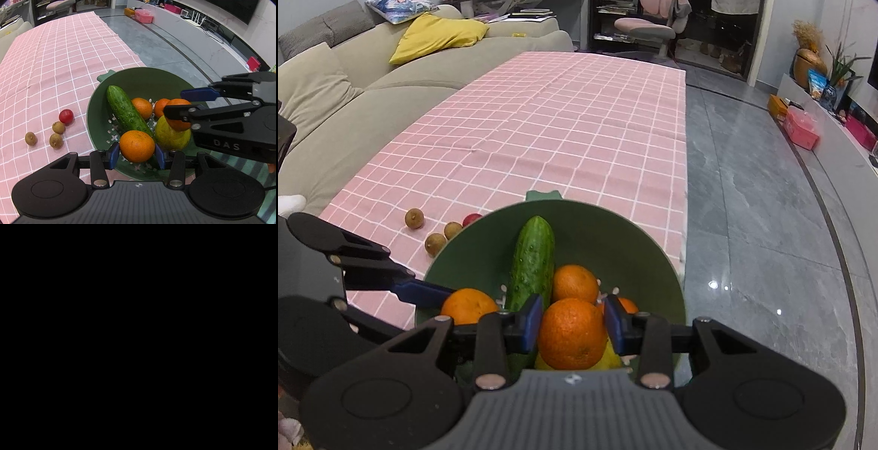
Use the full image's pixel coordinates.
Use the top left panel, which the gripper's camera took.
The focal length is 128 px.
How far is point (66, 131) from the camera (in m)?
0.22
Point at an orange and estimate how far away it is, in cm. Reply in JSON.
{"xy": [137, 146], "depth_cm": 13.3}
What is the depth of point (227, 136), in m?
0.07
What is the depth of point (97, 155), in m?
0.10
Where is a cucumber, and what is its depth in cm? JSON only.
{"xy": [126, 110], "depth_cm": 19.4}
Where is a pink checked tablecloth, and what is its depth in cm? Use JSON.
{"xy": [60, 60], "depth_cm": 32.1}
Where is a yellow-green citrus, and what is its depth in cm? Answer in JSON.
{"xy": [170, 139], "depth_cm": 18.8}
